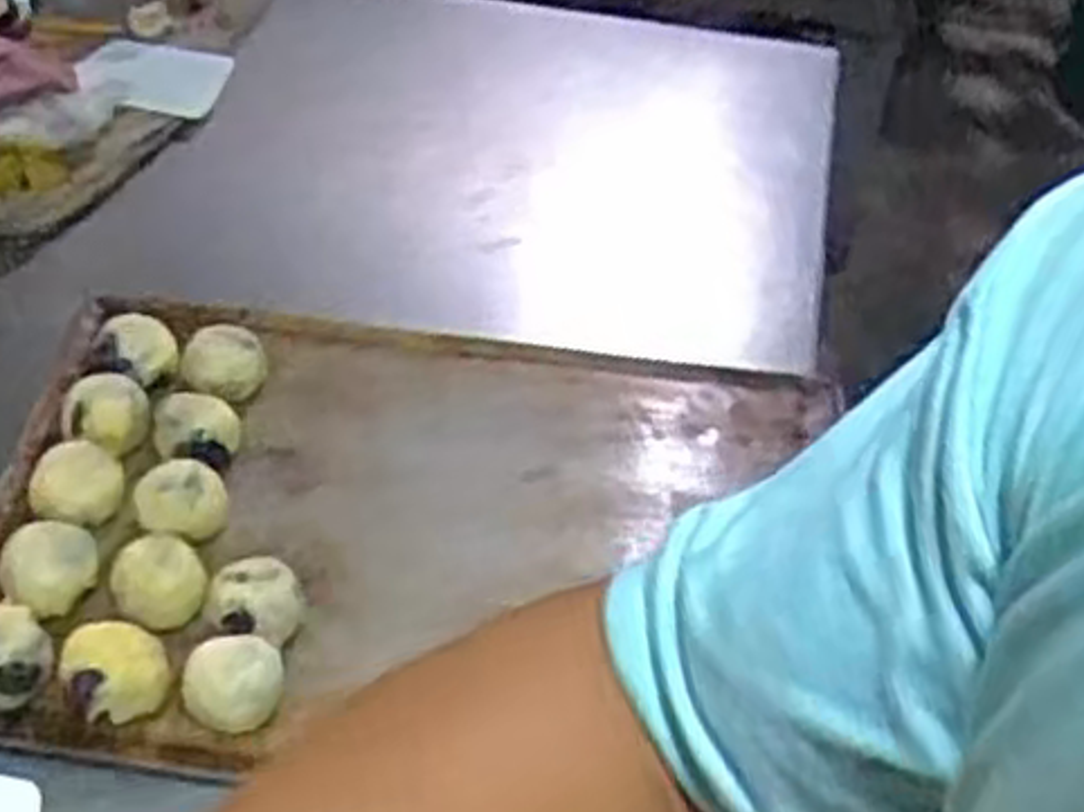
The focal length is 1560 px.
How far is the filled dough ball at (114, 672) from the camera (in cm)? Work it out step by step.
Endpoints: (56, 672), (173, 673)
Physical size ≈ 5.5 cm
Size in pixels = √((173 − 56)² + (673 − 672)²) = 117 px
Distance from the camera = focal length × physical size ÷ size in pixels = 1560 × 5.5 ÷ 117 = 73.3 cm
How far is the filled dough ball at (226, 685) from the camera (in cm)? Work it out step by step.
Endpoints: (180, 684), (284, 684)
Physical size ≈ 4.9 cm
Size in pixels = 284 − 180 = 104 px
Distance from the camera = focal length × physical size ÷ size in pixels = 1560 × 4.9 ÷ 104 = 73.5 cm
